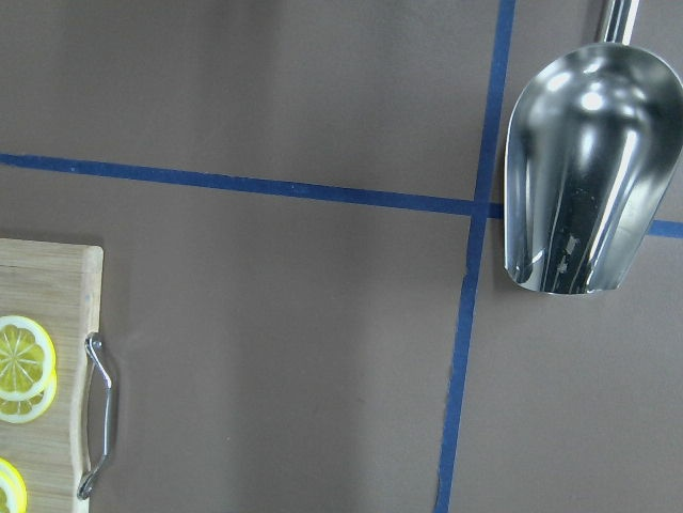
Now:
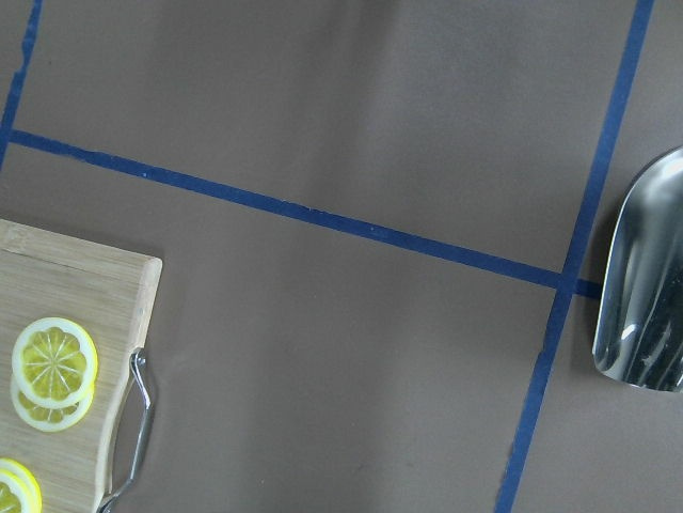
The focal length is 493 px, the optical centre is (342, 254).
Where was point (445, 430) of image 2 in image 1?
[388, 363]
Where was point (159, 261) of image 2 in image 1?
[99, 248]
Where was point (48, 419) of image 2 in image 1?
[18, 411]
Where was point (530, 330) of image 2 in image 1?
[453, 258]
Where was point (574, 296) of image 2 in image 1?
[488, 220]
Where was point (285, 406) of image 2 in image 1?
[239, 365]
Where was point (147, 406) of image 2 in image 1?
[110, 385]
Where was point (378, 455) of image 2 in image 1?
[331, 396]
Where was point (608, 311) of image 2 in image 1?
[515, 229]
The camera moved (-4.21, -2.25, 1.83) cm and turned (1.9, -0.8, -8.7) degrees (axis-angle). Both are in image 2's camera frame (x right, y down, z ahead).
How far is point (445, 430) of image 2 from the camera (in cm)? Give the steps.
In image 1: (388, 363)
Lens distortion: small
Without the rotation = (388, 363) rotated by (-1.9, 0.8, 8.7) degrees = (377, 387)
Disparity in x = 377 - 445 = -68 px
Pixels from centre = 377 - 342 = 35 px
Depth = (focal length × move right - pixels from centre × move ahead) / disparity = (493 × (-4.21) - 35 × 1.83) / (-68) = (-2075.53 - 64.05) / (-68) = -2139.58 / (-68) = 31.5 cm
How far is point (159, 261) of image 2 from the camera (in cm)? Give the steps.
In image 1: (99, 248)
Lens distortion: small
Without the rotation = (99, 248) rotated by (-1.9, 0.8, 8.7) degrees = (110, 228)
Disparity in x = 110 - 159 = -49 px
Pixels from centre = 110 - 342 = -232 px
Depth = (focal length × move right - pixels from centre × move ahead) / disparity = (493 × (-4.21) - (-232) × 1.83) / (-49) = (-2075.53 - (-424.56)) / (-49) = -1650.97 / (-49) = 33.7 cm
